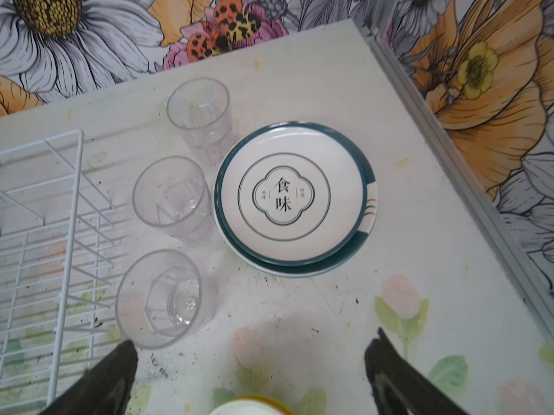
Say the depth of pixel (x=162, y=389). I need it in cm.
24.2 centimetres, roughly.
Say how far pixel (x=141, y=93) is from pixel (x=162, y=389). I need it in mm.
Roughly 466 millimetres.
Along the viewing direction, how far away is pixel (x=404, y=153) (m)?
That's 0.363 metres.
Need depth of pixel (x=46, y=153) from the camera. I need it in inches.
It's roughly 15.1 inches from the lens.
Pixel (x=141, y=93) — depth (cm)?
It's about 43.5 centimetres away.
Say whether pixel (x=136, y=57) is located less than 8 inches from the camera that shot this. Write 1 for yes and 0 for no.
0
